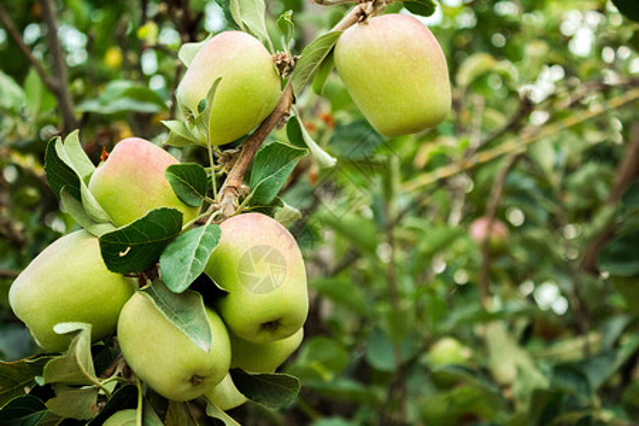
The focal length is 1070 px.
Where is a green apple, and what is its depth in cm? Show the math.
Position in the image: (68, 291)
Endpoints: (16, 315), (119, 274)
Apparent size = √((119 − 16)² + (315 − 274)²) = 111 px
True size ≈ 6.7 cm
Distance from the camera = focal length × true size / apparent size = 1070 × 6.7 / 111 = 64.6 cm
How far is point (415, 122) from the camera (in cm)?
71.0
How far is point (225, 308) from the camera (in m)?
0.64
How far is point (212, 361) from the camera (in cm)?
60.8
